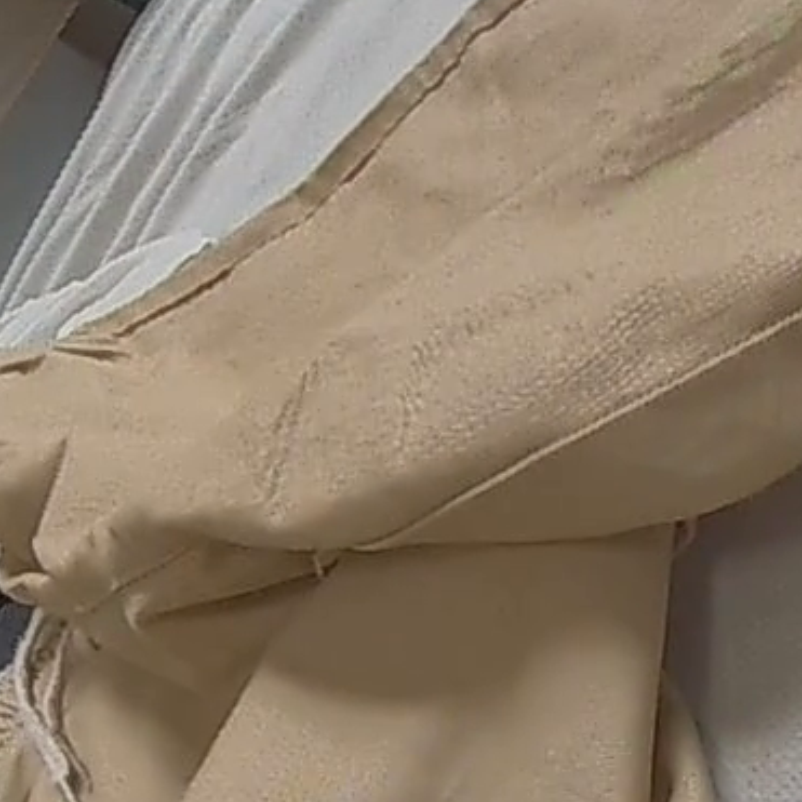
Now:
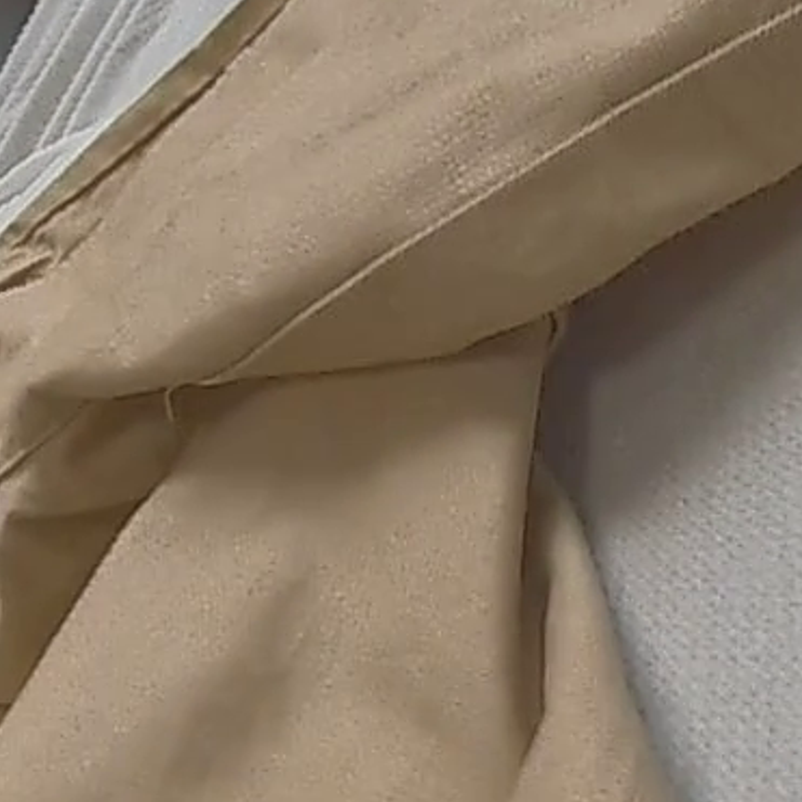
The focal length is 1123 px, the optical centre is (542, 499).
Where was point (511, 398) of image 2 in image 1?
[641, 593]
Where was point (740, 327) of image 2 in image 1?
out of view
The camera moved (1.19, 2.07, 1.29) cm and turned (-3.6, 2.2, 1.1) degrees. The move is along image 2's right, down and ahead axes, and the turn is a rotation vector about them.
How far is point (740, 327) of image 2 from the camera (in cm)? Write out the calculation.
Match in image 1: out of view, so can't triangulate
Depth ≈ 15.3 cm
